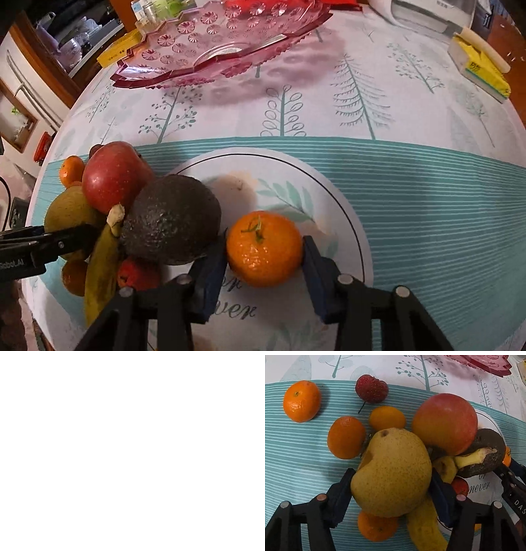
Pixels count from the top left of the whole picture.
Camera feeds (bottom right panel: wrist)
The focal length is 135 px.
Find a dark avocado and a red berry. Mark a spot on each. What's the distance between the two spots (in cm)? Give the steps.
Dark avocado: at (488, 457), depth ≈ 11.4 cm
Red berry: at (371, 388), depth ≈ 12.8 cm
Difference in the image plane ≈ 14.2 cm
Depth difference = 12.8 - 11.4 = 1.4 cm
Total distance = √(difference in the image plane² + depth difference²) = √(14.2² + 1.4²) = 14.3 cm
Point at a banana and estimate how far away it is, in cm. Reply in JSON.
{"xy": [425, 534], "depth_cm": 10.6}
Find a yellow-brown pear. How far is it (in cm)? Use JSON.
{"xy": [392, 472], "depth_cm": 8.1}
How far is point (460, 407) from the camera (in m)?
0.105
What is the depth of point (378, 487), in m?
0.079
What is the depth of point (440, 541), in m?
0.100
